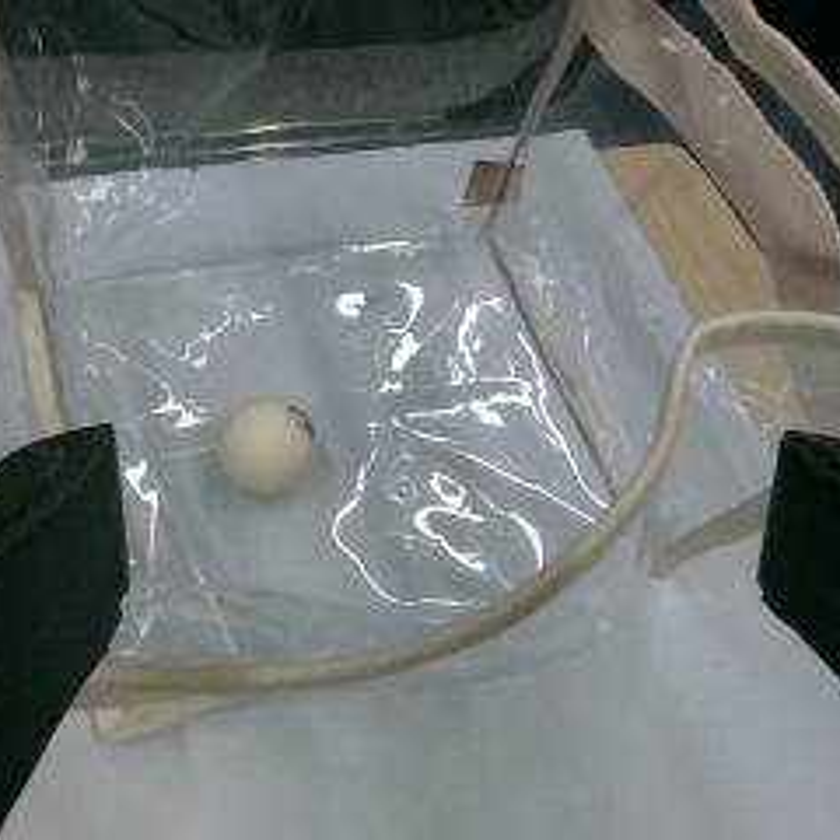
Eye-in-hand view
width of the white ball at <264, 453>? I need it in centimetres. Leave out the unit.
3.9
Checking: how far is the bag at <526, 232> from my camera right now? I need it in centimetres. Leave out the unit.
42.9
